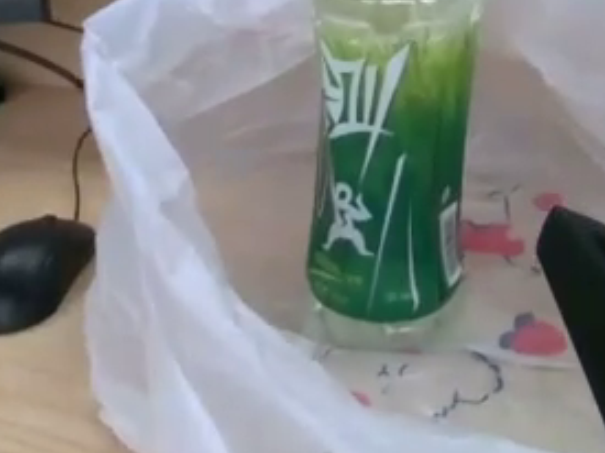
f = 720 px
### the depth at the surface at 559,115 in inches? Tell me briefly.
16.3 inches from the camera.

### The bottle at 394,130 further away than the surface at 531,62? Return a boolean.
False

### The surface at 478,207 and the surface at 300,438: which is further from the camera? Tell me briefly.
I think the surface at 478,207.

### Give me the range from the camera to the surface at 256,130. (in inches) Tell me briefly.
I'd estimate 16.9 inches.

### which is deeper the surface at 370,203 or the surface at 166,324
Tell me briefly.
The surface at 370,203, by depth.

